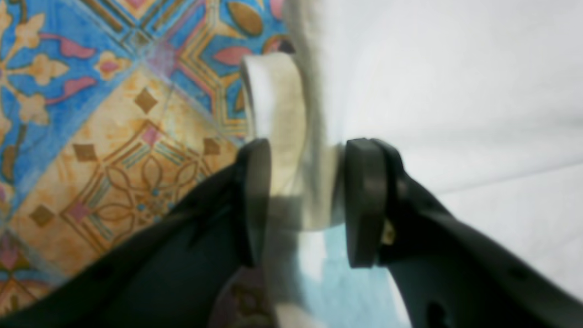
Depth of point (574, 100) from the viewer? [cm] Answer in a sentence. The distance between the lens and point (574, 100) is 13.3 centimetres.
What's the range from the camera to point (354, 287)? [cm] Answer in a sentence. The z-distance from the camera to point (354, 287) is 12.4 centimetres.
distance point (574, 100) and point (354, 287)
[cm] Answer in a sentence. Taking depth into account, point (574, 100) and point (354, 287) are 13.8 centimetres apart.
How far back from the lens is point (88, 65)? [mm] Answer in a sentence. The camera sees point (88, 65) at a depth of 140 millimetres.
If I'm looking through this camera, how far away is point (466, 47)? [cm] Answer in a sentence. The z-distance from the camera to point (466, 47) is 13.2 centimetres.
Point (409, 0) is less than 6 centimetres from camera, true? No
